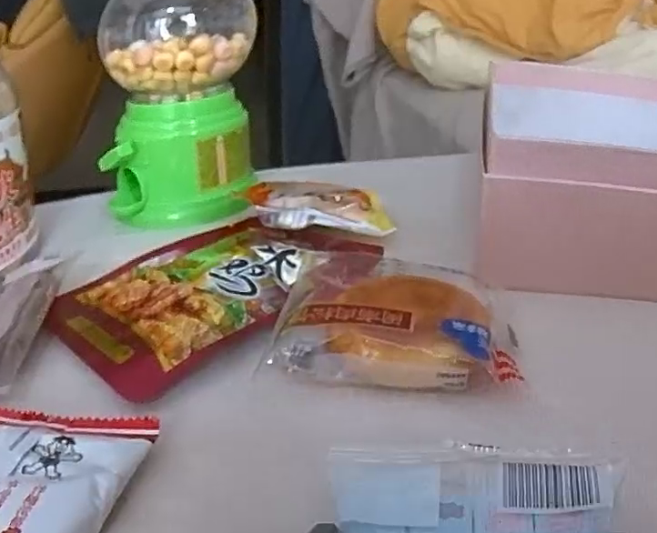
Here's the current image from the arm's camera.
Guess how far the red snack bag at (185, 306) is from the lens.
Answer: 25.3 cm
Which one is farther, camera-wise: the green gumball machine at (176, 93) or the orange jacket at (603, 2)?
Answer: the orange jacket
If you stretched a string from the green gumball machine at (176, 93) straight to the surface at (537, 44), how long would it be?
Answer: 72.2 cm
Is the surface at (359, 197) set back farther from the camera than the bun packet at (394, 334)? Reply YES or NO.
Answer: YES
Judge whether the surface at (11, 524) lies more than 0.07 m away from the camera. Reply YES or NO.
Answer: YES
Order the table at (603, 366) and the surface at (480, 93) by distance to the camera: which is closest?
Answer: the table at (603, 366)
